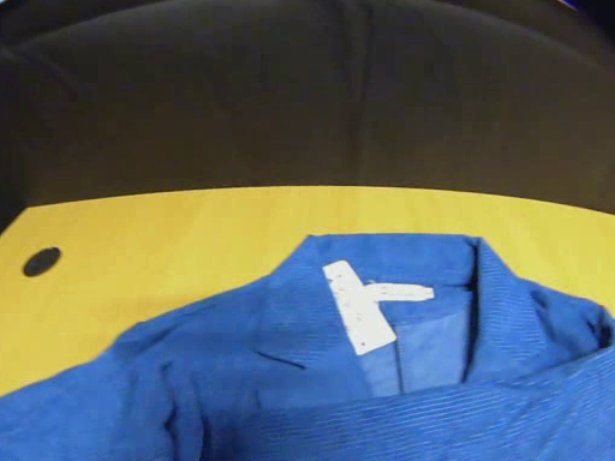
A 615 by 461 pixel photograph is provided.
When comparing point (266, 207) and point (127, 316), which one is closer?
point (127, 316)

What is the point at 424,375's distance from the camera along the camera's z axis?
229mm

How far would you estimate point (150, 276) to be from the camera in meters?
0.32

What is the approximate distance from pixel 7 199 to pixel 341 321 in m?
0.51

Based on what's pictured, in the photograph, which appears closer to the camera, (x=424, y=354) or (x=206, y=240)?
(x=424, y=354)

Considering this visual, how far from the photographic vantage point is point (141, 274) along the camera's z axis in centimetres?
32.6

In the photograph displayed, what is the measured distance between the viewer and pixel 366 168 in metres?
0.42

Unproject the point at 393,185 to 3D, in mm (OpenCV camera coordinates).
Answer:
(103, -61, 441)

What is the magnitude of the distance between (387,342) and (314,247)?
12.2cm

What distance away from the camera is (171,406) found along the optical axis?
0.19 metres

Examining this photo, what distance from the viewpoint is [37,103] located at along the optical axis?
1.089ft

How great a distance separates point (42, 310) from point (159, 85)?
0.28 meters

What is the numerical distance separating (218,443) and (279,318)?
0.377 feet

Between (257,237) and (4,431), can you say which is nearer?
(4,431)

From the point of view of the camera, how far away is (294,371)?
9.09 inches

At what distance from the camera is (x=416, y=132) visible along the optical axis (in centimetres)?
38.3

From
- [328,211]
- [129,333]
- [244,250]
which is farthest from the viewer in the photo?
[328,211]

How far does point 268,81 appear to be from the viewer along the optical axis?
0.34 metres

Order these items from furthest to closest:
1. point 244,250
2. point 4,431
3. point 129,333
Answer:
point 244,250
point 129,333
point 4,431

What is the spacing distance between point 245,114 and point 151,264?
0.20 meters

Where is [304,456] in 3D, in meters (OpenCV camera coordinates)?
(0.009, 0.124, 0.165)

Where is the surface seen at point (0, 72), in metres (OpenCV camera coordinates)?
(-0.288, -0.222, 0.289)

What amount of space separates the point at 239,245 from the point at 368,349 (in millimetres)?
170
